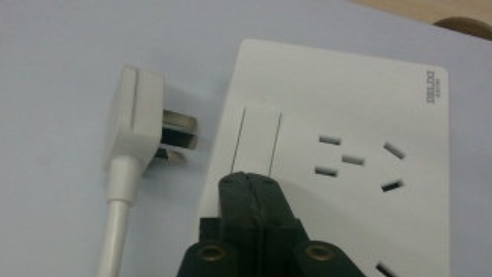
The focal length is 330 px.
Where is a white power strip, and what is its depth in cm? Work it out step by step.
Position in the image: (333, 126)
Edges: (212, 156), (449, 192)
Size in the image = sqrt((449 - 212)**2 + (192 - 156)**2) = 240 px
Physical size ~ 8.6 cm
Depth = focal length * physical size / size in the image = 330 * 8.6 / 240 = 11.8 cm
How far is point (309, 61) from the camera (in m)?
0.137
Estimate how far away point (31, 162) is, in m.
0.153
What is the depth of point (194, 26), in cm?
17.7
